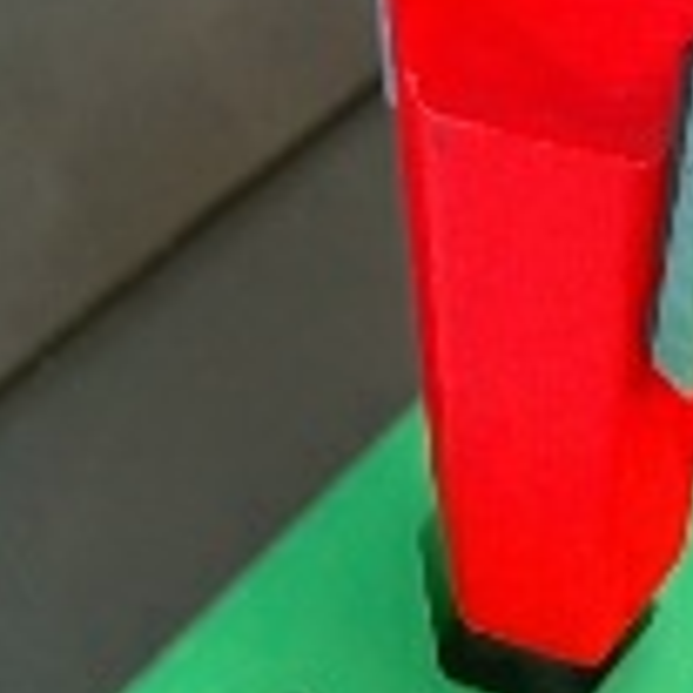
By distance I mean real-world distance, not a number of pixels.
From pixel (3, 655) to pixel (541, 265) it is 20.9 centimeters.
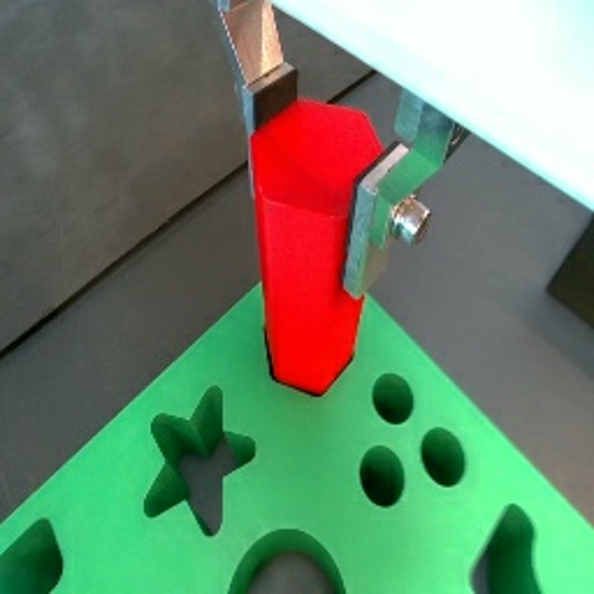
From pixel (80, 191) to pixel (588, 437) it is 37.0 centimeters.
